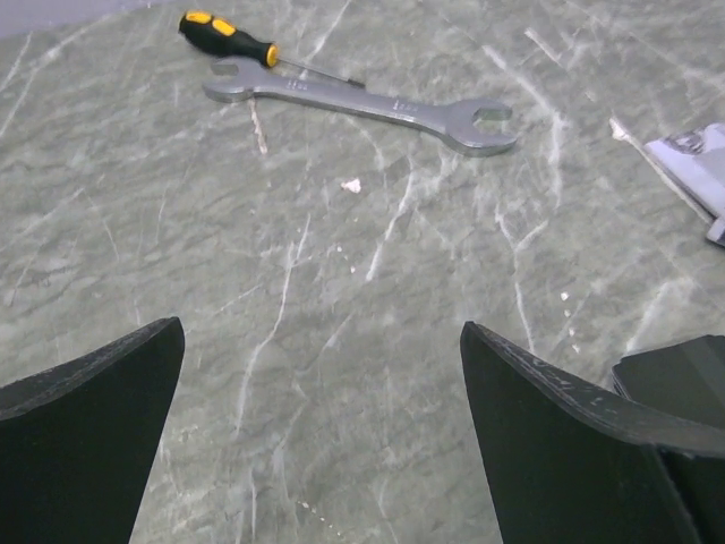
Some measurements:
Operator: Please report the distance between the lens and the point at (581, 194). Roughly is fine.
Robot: 0.29 meters
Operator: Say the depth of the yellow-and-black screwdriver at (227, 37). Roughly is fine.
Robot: 0.36 meters
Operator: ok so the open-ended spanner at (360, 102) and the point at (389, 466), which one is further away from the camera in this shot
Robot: the open-ended spanner at (360, 102)
